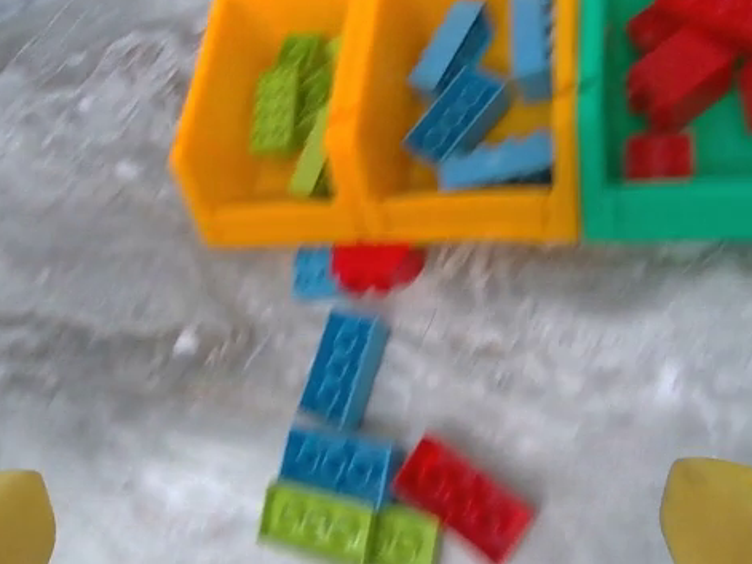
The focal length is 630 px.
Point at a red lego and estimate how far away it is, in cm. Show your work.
Location: (435, 480)
Opposite edges: (408, 460), (519, 540)
Size in the image = √((519 - 408)² + (540 - 460)²) = 137 px
True size ≈ 6.4 cm
Depth = focal length × true size / size in the image = 630 × 6.4 / 137 = 29.4 cm
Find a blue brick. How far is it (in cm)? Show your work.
Location: (353, 341)
Opposite edges: (327, 421), (361, 314)
Size in the image = √((361 - 327)² + (421 - 314)²) = 112 px
True size ≈ 6.3 cm
Depth = focal length × true size / size in the image = 630 × 6.3 / 112 = 35.4 cm
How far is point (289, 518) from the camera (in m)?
0.338
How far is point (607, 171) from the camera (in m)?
0.299
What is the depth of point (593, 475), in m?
0.300
